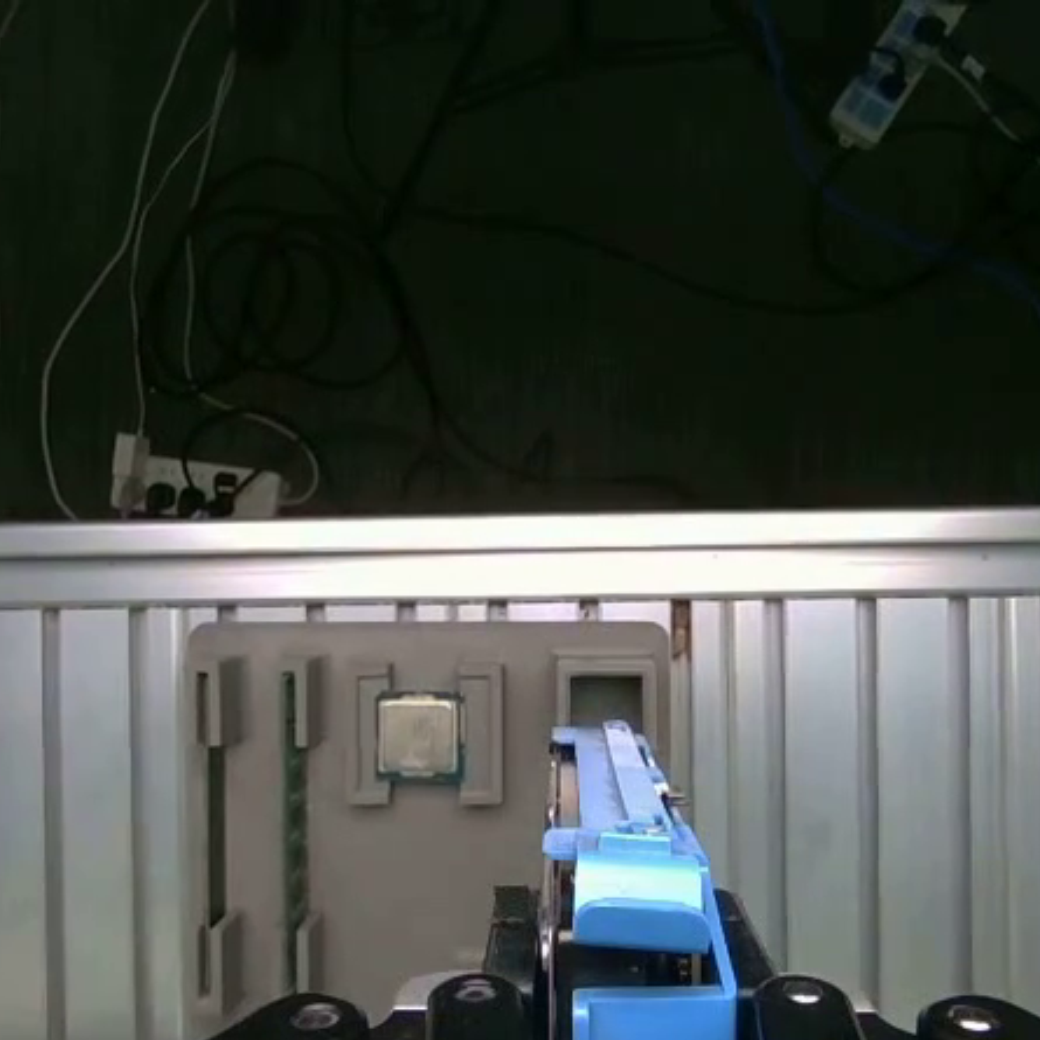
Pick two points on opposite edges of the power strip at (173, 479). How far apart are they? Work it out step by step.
Actual size ≈ 23.1 cm
Opposite edges: (112, 472), (281, 492)
Size in the image = √((281 − 112)² + (492 − 472)²) = 170 px
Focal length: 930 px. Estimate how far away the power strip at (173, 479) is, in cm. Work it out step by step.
Depth = focal length × actual size / size in the image = 930 × 23.1 / 170 = 126.4 cm
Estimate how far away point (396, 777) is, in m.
0.39
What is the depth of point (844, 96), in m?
1.22
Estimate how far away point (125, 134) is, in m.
1.25
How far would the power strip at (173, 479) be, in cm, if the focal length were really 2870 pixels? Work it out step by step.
Depth = focal length × actual size / size in the image = 2870 × 23.1 / 170 = 390.0 cm
